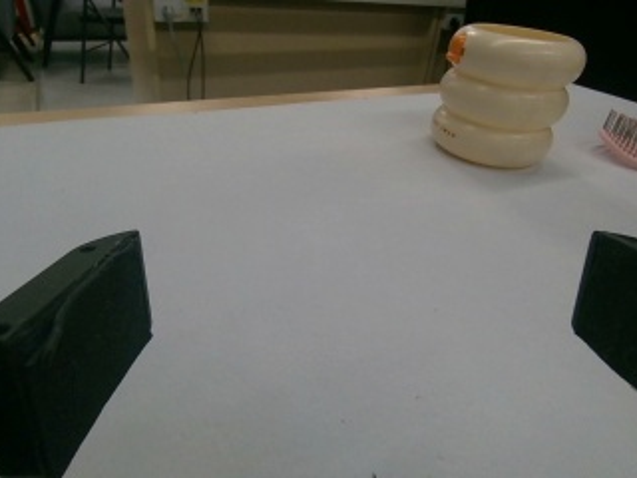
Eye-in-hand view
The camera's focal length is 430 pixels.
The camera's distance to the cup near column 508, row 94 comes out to 0.329 m.
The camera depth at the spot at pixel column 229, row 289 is 0.207 m.
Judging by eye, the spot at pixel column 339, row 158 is 0.356 m from the camera.
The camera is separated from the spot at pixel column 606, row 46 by 1.123 m.
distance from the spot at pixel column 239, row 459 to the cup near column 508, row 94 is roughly 0.314 m
